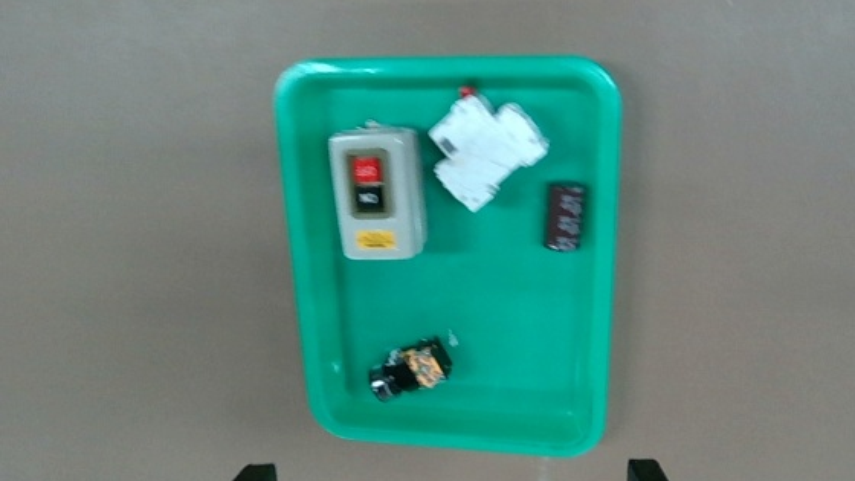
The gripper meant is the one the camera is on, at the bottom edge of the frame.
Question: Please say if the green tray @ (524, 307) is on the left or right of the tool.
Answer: Relative to the gripper, the green tray @ (524, 307) is on the right.

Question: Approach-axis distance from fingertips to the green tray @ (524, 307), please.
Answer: For the fingertips to be even with the green tray @ (524, 307), the arm must advance 0.341 m.

